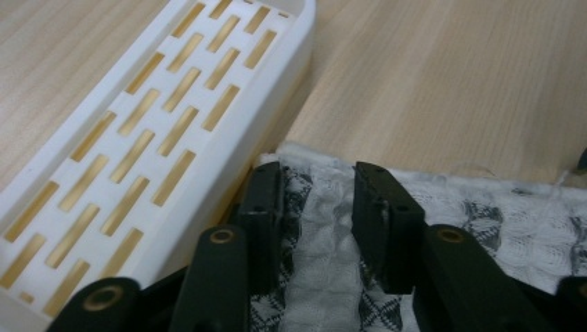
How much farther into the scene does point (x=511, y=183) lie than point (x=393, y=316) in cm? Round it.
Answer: Estimated 2 centimeters.
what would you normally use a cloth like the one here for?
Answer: wiping or drying things
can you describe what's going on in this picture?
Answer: a black gripper is reaching down over a white and dark patterned cloth on a light wooden surface, with part of the cloth between its fingers. a white plastic piece with rows of slots sits to the left.
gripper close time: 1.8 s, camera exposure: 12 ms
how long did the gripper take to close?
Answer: 1.8 s
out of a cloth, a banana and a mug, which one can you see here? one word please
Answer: cloth
